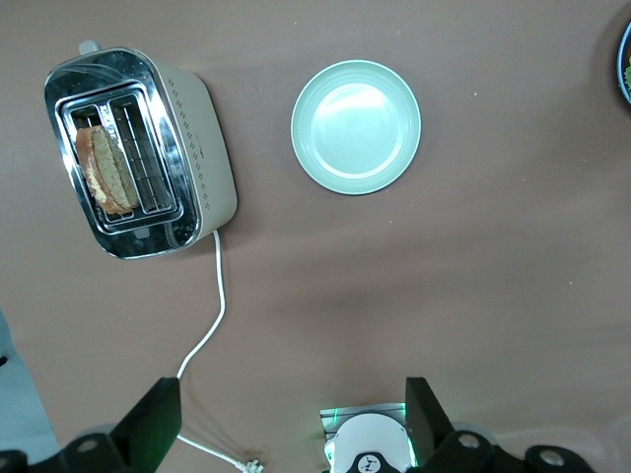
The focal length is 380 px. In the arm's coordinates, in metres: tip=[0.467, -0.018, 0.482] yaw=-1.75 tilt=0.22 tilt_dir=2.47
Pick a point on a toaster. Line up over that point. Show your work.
Toaster: at (139, 152)
Where the gripper would land: (342, 196)
Error right in the image ≈ -0.247 m
Error up in the image ≈ 0.085 m
Image right, in the arm's axes = (cos(yaw), sin(yaw)) = (cos(-1.75), sin(-1.75)) = (-0.178, -0.984)
Image up, in the arm's axes = (-sin(yaw), cos(yaw)) = (0.984, -0.178)
Move = error right × image right + error up × image up = -0.247 × (-0.178, -0.984) + 0.085 × (0.984, -0.178) = (0.128, 0.228) m
Goal = tip + move = (0.467, -0.018) + (0.128, 0.228) = (0.595, 0.210) m
Distance to move = √(0.128² + 0.228²) = 0.261 m
Lined up already (within 0.02 m)? 0.261 ≥ 0.02, so no
